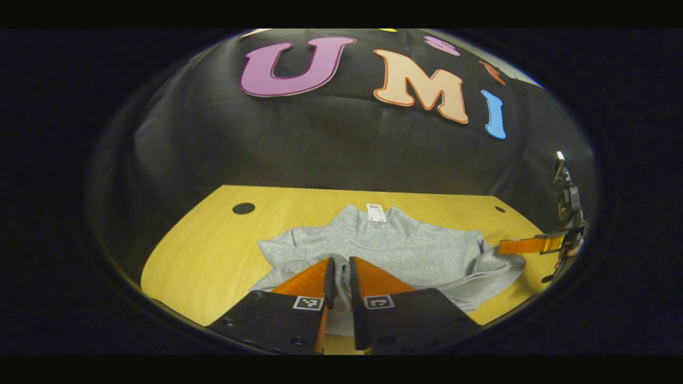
Query: Which one is deeper in the image, the surface at [375, 254] or the surface at [369, 173]? Return JSON.
Result: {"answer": "surface at [369, 173]"}
Query: From where the camera stands, is the surface at [266, 244] or the surface at [227, 227] closer? Return JSON.
Result: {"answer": "surface at [266, 244]"}
Query: Find the distance between the surface at [415, 89] and the camera. Measure in cm. Return JSON.
Result: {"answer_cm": 38.8}
Query: Could you estimate how far the surface at [325, 132] is from the camera, in cm? Return JSON.
Result: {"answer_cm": 46.5}
Query: What's the z-distance of the surface at [322, 169] from the camera, in cm? Return JSON.
Result: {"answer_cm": 53.2}
